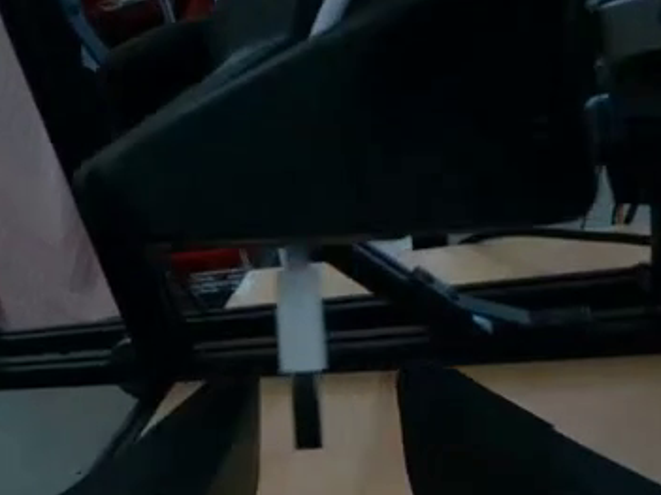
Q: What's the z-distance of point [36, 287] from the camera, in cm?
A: 215.1 centimetres
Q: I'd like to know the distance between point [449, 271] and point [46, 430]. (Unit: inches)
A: 13.7 inches
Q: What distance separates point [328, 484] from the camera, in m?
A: 0.334 metres
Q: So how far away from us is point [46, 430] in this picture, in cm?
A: 45.1 centimetres
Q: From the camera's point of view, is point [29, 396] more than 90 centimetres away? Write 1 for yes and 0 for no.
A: 0
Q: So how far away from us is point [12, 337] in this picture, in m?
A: 0.542 metres
